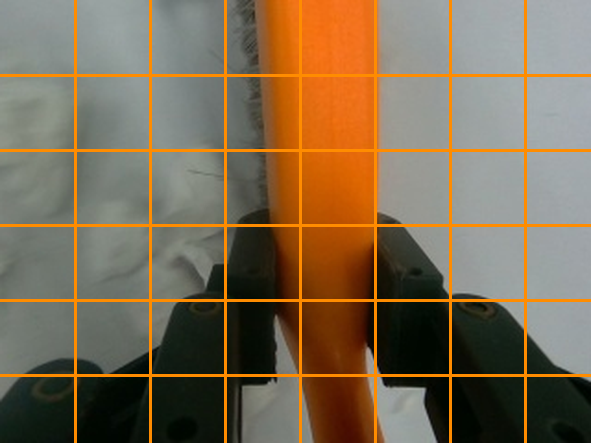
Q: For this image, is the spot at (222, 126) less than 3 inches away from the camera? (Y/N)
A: N
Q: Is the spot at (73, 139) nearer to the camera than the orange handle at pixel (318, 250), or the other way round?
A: the orange handle at pixel (318, 250)
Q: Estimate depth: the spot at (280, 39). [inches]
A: 3.1 inches
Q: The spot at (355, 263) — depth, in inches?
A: 3.5 inches
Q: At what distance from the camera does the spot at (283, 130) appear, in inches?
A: 3.2 inches
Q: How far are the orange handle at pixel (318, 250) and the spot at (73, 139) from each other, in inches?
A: 4.1 inches
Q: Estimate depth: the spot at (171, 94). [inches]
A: 6.0 inches
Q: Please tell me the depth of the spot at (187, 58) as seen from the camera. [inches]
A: 6.0 inches
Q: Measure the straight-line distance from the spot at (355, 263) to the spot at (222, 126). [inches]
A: 3.6 inches
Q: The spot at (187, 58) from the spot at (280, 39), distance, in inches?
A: 3.5 inches
